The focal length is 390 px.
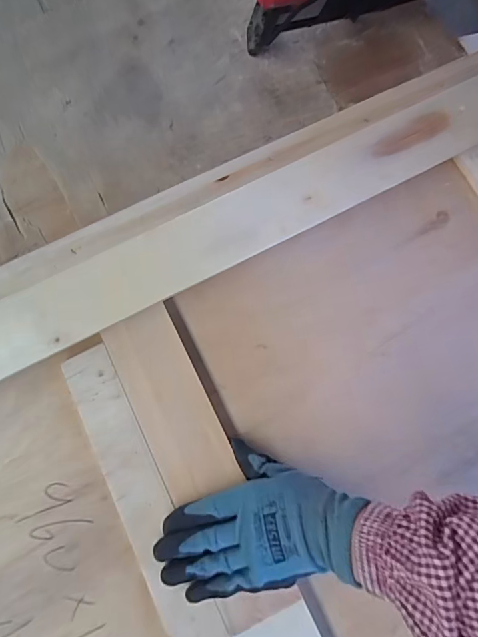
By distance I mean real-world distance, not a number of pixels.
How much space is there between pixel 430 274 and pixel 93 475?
413 millimetres

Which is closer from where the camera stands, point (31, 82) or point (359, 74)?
point (31, 82)

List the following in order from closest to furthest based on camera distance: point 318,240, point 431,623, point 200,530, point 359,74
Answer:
point 431,623, point 200,530, point 318,240, point 359,74

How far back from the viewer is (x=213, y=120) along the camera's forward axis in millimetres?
441

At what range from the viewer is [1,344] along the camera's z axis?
361 millimetres

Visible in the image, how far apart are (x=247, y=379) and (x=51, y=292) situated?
217 millimetres

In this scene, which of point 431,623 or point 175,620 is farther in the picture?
point 175,620

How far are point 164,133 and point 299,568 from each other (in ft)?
1.50

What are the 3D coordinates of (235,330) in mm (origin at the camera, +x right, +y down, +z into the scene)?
(-8, 5, 420)

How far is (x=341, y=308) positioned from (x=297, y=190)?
13.8 cm

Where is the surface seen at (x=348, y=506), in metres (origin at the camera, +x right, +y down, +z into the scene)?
(0.085, 0.145, 0.367)

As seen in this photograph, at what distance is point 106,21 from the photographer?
420 millimetres

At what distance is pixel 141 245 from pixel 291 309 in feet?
0.58

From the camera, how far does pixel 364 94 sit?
18.70 inches

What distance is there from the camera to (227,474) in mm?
394

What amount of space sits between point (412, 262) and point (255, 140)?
0.758 feet

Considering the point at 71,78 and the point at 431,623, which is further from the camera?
the point at 71,78

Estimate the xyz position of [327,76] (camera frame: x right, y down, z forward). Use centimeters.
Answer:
(11.4, -32.0, 46.5)

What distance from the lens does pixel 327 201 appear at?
1.327 ft

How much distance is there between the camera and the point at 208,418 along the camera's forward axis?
15.82 inches

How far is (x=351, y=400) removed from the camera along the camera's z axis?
17.20 inches

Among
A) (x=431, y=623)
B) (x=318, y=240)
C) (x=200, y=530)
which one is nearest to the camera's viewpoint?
(x=431, y=623)

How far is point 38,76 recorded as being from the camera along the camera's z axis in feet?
1.34
